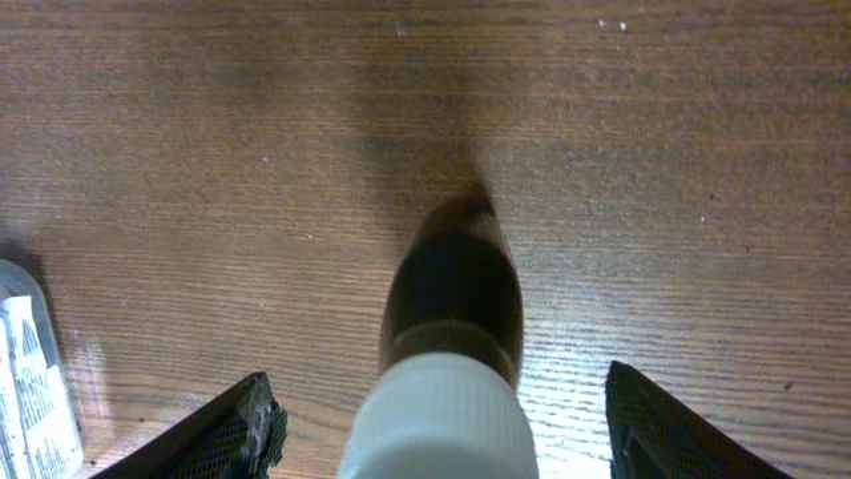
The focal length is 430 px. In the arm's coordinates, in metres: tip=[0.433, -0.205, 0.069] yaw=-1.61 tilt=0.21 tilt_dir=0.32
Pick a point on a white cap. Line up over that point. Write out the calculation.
White cap: at (442, 423)
Going straight down, the gripper lands at: (437, 282)
Offset right in the image ≈ 0.005 m
Offset up in the image ≈ 0.017 m (measured parallel to the ground, though from here the point appears below the landing spot)
Image right, in the arm's axes = (cos(yaw), sin(yaw)) = (cos(-1.61), sin(-1.61)) = (-0.039, -0.999)
Image up, in the arm's axes = (-sin(yaw), cos(yaw)) = (0.999, -0.039)
Move = offset right · image right + offset up · image up = 0.005 · (-0.039, -0.999) + 0.017 · (0.999, -0.039) = (0.017, -0.006) m
Goal = tip + move = (0.433, -0.205) + (0.017, -0.006) = (0.450, -0.211) m
Length of the move = √(0.017² + (-0.006)²) = 0.018 m
Lined up before the move (within 0.02 m)? 0.018 < 0.02, so yes
